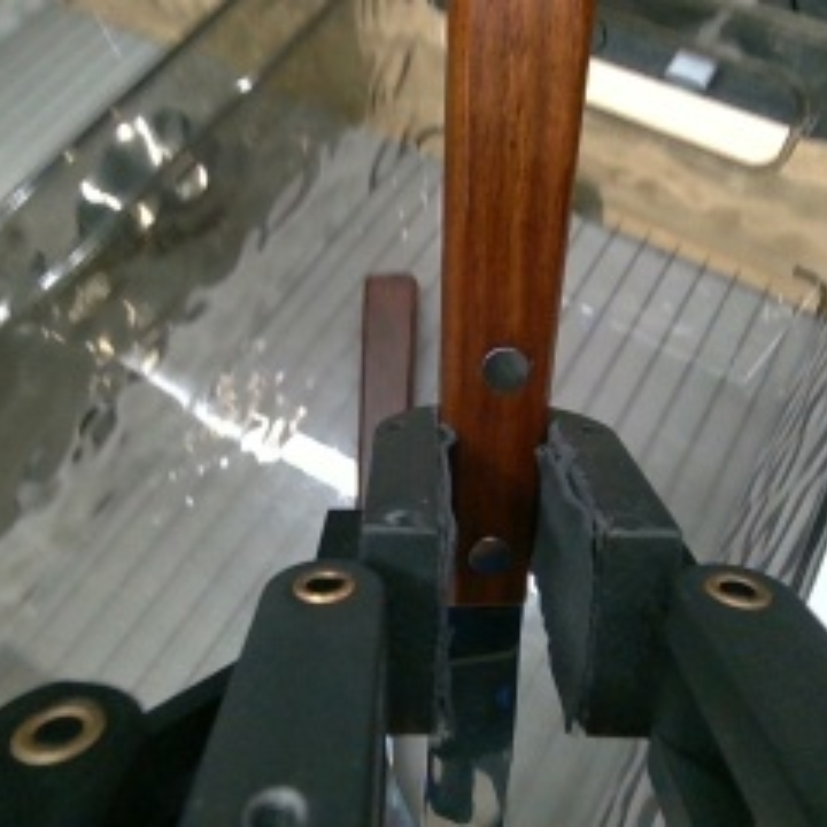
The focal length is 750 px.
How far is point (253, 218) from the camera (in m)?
0.217
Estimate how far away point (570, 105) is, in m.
0.075
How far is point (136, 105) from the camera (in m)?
0.177
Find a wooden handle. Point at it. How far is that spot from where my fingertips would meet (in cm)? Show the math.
Where the fingertips would meet: pixel (472, 457), depth ≈ 11.2 cm
Wooden handle: pixel (518, 39), depth ≈ 7.3 cm
Forward = object depth - fingertip depth = 7.3 - 11.2 = -3.9 cm
Right of the fingertips ≈ 0.1 cm
Down from the fingertips ≈ -4.3 cm
Total distance = √(forward² + right² + down²) = √((-3.9)² + 0.1² + (-4.3)²) = 5.8 cm
